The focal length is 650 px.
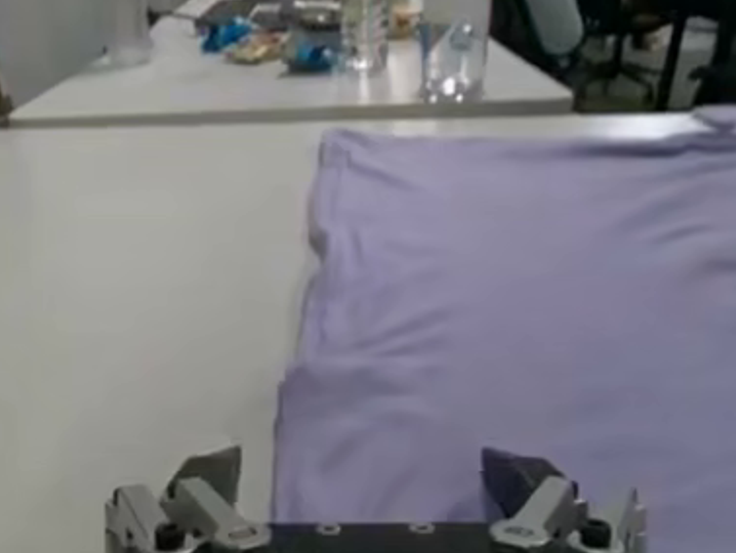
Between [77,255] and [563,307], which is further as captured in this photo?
[77,255]

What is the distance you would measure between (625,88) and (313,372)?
386.7 centimetres

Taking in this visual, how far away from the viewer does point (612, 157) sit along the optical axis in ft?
1.660

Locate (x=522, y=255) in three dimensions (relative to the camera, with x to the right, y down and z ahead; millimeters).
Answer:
(86, -12, 372)

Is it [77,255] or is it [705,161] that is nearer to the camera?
[77,255]

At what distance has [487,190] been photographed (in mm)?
451

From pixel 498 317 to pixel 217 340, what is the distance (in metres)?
0.135

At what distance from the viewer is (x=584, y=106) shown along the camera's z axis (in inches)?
136.60

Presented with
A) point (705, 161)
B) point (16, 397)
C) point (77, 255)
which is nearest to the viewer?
point (16, 397)

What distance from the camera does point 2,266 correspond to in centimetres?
36.4

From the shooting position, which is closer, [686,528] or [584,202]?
[686,528]

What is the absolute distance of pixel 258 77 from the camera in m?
0.796

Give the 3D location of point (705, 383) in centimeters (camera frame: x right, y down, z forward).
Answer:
(13.9, 4.5, 27.2)

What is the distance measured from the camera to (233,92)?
72.8cm

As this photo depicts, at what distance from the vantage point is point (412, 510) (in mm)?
245

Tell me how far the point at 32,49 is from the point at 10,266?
2.322 metres

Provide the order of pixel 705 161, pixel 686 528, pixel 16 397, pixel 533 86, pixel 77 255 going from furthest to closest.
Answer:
pixel 533 86
pixel 705 161
pixel 77 255
pixel 16 397
pixel 686 528

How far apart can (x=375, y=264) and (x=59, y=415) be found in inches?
6.94

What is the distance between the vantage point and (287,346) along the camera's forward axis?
298 millimetres

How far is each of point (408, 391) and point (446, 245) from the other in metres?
0.138

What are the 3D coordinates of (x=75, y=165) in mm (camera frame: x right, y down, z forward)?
(-240, -91, 515)

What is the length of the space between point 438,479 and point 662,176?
32.3cm

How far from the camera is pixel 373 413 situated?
9.80 inches
